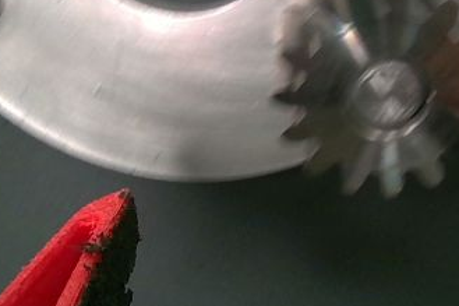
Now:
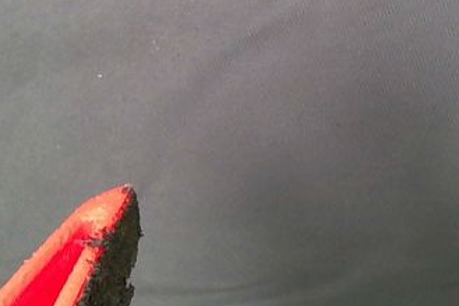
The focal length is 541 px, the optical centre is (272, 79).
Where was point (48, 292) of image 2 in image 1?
on the gripper
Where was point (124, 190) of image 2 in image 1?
on the gripper
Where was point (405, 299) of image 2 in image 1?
out of view
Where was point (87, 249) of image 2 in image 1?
on the gripper
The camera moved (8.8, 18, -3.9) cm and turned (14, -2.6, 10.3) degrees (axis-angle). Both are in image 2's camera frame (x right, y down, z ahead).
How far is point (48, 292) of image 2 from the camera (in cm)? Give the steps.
In image 1: it moves with the camera, so can't triangulate
Depth by eye ≈ 7.1 cm
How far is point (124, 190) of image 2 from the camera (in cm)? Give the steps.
In image 1: it moves with the camera, so can't triangulate
Depth by eye ≈ 9.0 cm
